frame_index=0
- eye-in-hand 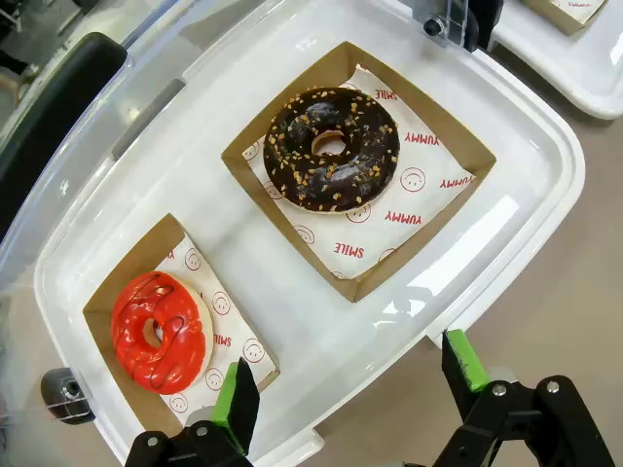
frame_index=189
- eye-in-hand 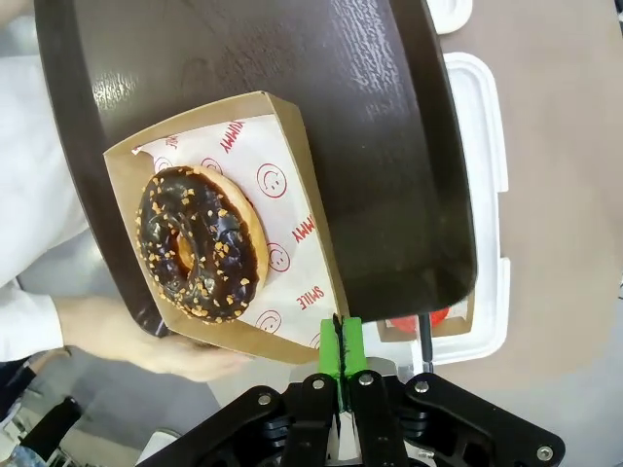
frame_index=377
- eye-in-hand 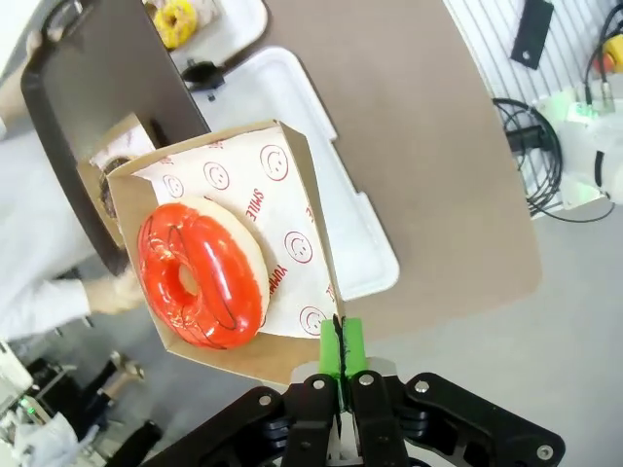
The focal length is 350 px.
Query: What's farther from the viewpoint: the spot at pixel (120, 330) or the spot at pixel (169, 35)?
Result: The spot at pixel (120, 330).
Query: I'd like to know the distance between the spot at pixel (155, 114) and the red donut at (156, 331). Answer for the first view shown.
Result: 0.19 m.
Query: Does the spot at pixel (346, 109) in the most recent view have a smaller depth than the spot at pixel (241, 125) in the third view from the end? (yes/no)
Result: No.
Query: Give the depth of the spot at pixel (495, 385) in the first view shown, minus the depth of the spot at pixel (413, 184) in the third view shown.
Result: -0.47 m.
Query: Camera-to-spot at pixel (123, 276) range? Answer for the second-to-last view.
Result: 0.30 m.
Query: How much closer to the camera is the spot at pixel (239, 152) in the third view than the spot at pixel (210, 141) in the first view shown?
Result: 0.12 m.
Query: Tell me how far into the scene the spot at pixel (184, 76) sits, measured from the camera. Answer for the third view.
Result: 0.51 m.
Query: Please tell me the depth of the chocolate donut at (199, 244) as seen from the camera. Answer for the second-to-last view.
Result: 0.16 m.
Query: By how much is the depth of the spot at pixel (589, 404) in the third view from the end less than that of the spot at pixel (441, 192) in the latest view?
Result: 0.36 m.
